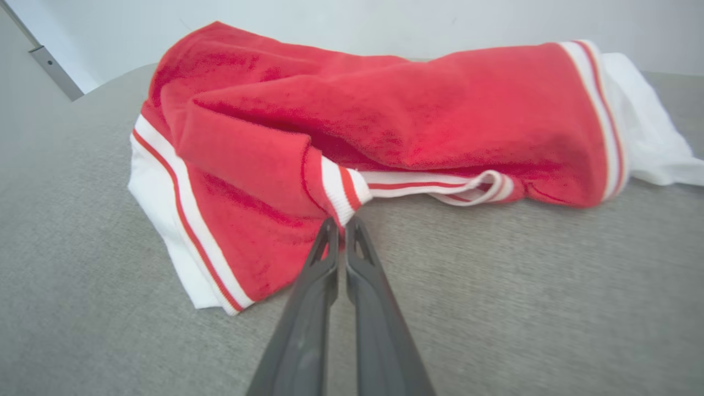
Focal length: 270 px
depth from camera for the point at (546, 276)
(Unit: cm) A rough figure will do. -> 11 cm.
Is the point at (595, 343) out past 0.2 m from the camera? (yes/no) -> No.
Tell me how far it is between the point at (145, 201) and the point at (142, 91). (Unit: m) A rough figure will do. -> 0.28 m.
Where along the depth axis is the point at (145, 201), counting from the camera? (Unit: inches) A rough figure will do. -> 6 in.
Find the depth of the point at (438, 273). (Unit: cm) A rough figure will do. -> 12 cm.
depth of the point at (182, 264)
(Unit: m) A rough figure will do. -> 0.14 m.
